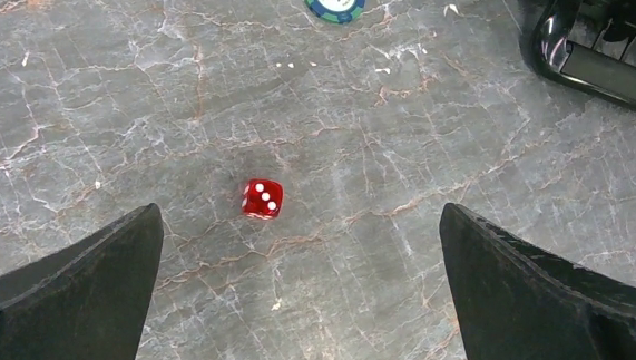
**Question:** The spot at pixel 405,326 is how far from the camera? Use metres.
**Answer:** Looks like 0.267m.

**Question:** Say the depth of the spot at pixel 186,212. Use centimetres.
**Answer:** Its depth is about 24.2cm.

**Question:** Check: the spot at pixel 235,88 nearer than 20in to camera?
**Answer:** Yes

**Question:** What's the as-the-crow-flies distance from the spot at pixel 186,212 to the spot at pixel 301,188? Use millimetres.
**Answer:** It's about 62mm.

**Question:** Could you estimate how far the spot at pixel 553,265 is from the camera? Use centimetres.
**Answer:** Looks like 9.9cm.

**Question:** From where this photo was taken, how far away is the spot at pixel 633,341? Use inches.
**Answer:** Roughly 2.6in.

